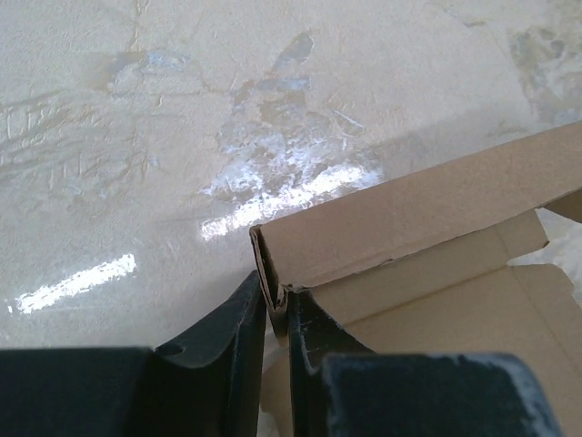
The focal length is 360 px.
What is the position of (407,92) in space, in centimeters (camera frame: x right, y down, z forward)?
(7.1, -8.2, 22.5)

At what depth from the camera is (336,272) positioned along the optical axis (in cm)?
9.6

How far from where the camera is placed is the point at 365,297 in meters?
0.170

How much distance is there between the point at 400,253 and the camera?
0.098 m

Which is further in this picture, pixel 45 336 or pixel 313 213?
pixel 45 336

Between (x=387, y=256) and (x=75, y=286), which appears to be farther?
(x=75, y=286)

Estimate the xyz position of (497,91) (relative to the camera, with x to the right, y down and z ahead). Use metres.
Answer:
(0.138, -0.089, 0.240)

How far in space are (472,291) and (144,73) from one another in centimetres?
20.5

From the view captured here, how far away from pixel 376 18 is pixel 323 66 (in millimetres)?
53

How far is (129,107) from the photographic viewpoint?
0.186m

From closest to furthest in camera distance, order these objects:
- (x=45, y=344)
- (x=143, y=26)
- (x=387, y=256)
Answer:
1. (x=387, y=256)
2. (x=45, y=344)
3. (x=143, y=26)

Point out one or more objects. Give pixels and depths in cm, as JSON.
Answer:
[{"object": "paper box", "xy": [409, 213], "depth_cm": 10.5}]

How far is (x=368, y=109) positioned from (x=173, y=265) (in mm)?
145

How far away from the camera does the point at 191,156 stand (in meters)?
0.189

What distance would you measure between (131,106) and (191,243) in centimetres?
8.0

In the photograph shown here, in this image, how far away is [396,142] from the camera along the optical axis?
0.218 metres

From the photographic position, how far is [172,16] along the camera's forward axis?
198mm

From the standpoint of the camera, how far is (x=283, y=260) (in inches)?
3.85
